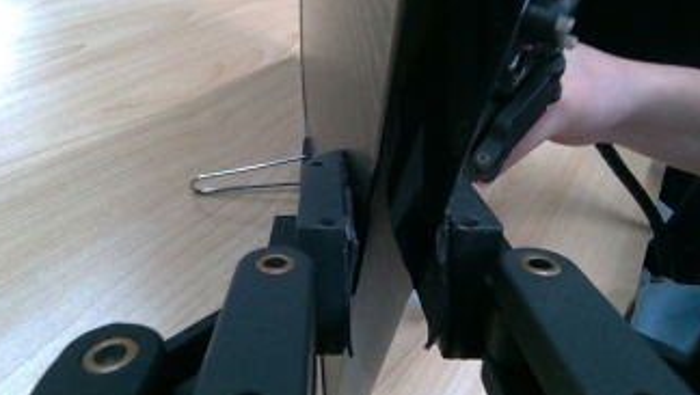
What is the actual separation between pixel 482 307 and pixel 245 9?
390mm

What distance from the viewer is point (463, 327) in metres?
0.08

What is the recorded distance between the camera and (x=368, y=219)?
0.09 meters

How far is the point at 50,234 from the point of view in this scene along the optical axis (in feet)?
0.75

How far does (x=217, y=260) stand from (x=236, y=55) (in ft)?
0.60

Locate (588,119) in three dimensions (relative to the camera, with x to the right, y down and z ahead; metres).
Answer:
(0.133, -0.044, 0.266)

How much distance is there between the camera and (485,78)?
0.06 meters

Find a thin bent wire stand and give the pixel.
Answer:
(245, 178)

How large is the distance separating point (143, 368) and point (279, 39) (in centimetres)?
38.0

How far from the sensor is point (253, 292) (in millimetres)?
68

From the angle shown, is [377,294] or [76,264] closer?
[377,294]

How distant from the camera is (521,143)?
0.24 metres

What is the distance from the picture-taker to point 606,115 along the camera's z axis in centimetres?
27.2

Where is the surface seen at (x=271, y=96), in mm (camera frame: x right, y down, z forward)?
(-60, -77, 352)

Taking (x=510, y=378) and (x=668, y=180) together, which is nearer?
(x=510, y=378)

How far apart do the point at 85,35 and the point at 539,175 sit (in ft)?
1.25

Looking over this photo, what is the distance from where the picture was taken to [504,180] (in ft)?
1.31
